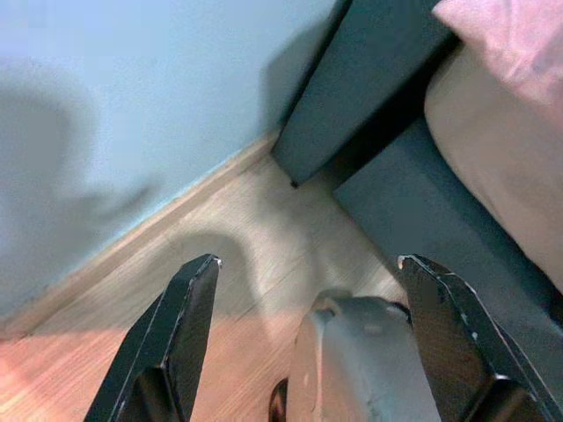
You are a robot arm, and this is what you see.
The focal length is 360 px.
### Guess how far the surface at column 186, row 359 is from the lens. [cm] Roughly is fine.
8 cm.

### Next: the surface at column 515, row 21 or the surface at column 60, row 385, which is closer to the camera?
The surface at column 515, row 21.

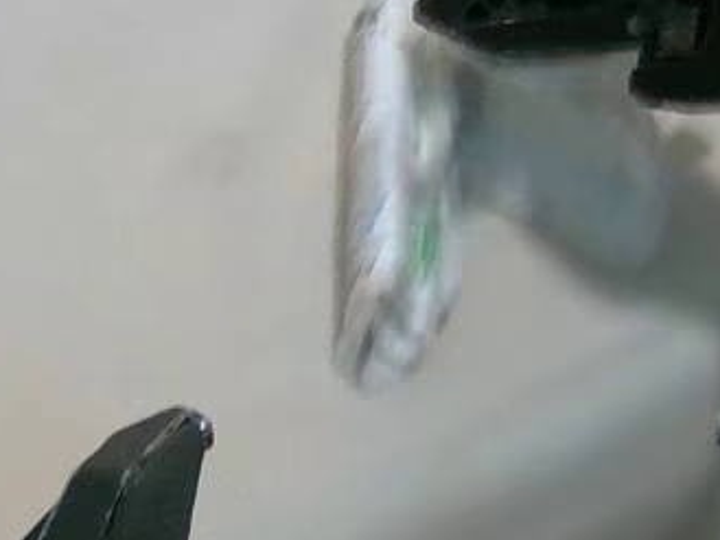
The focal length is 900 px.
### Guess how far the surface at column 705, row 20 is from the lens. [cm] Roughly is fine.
18 cm.

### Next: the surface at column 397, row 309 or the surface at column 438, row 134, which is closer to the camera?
The surface at column 397, row 309.

